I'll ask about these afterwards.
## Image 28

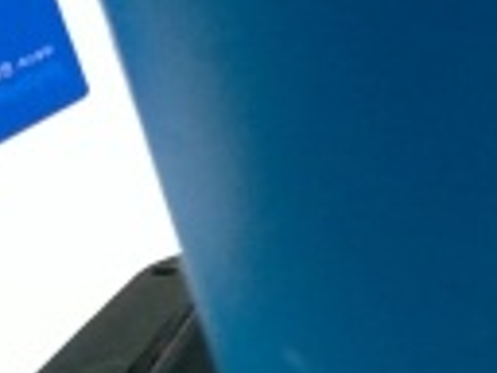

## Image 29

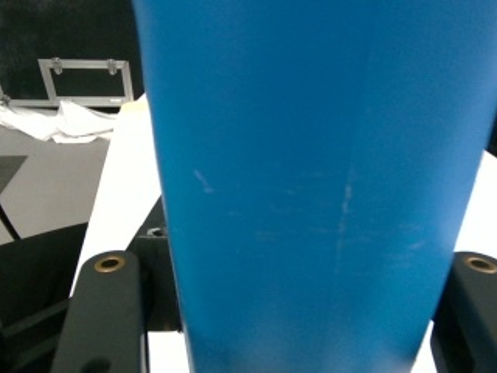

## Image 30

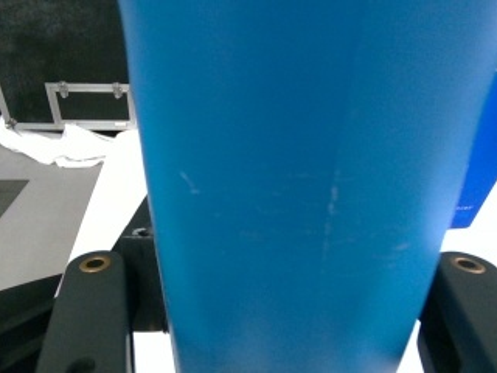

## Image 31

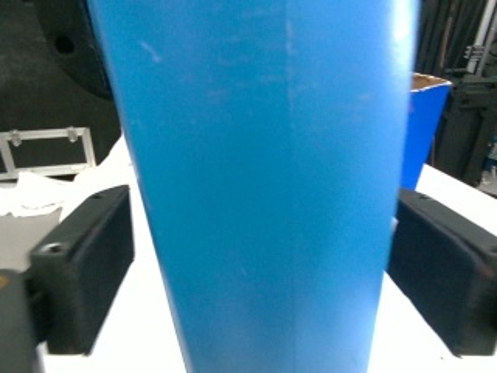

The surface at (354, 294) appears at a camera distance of 7.0 centimetres.
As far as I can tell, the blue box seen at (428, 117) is 33.6 centimetres from the camera.
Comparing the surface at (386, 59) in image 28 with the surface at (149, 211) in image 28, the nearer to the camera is the surface at (386, 59) in image 28.
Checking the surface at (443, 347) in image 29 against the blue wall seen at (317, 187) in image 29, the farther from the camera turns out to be the surface at (443, 347) in image 29.
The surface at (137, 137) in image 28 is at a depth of 38.0 centimetres.
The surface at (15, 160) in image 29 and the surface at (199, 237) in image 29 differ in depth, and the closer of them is the surface at (199, 237) in image 29.
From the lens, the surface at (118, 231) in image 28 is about 31.1 centimetres away.
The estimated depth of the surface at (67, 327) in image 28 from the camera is 26.7 centimetres.
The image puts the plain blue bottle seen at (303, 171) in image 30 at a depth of 4.5 centimetres.
